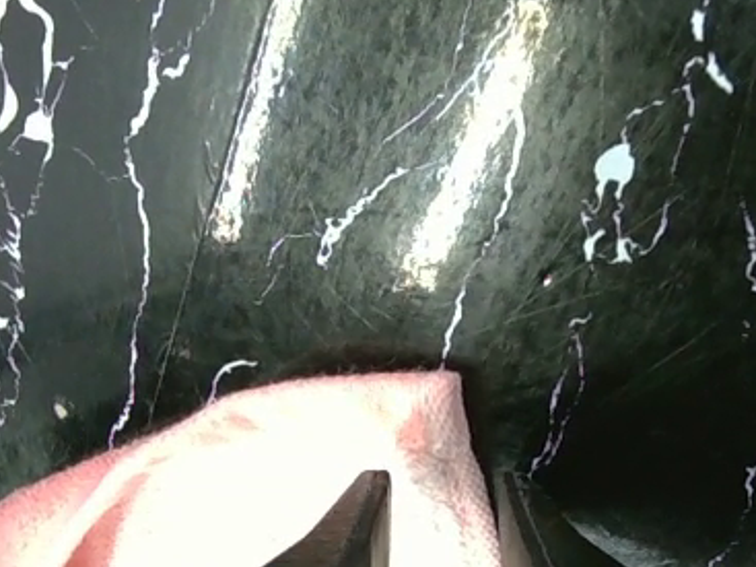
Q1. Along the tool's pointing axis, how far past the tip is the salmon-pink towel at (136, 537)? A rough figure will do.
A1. 2 cm

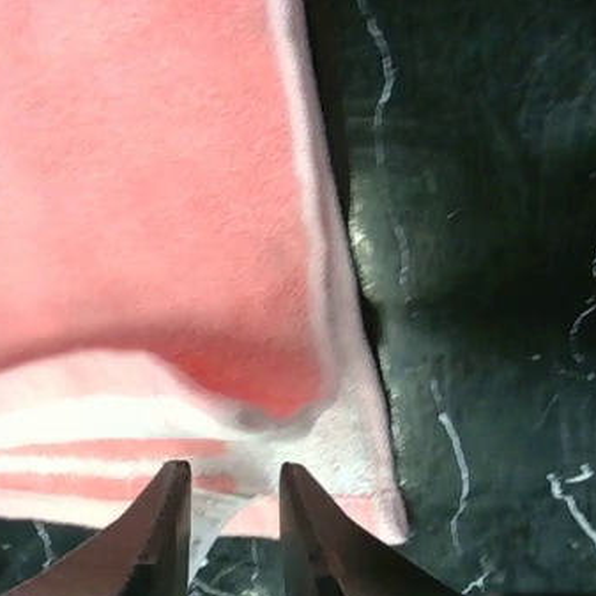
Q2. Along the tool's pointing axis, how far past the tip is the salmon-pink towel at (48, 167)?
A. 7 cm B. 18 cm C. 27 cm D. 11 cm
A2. D.

